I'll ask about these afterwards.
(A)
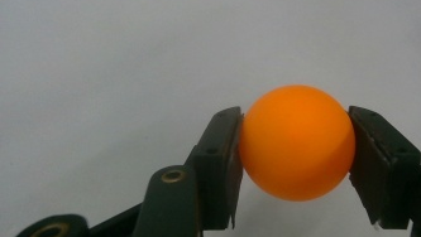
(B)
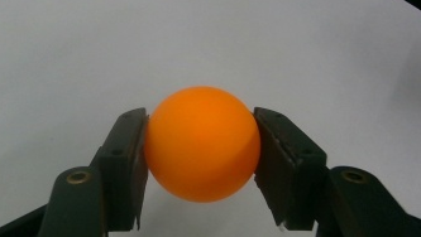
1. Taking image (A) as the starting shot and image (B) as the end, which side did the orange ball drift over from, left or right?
right
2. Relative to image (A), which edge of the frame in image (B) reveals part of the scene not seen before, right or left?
right
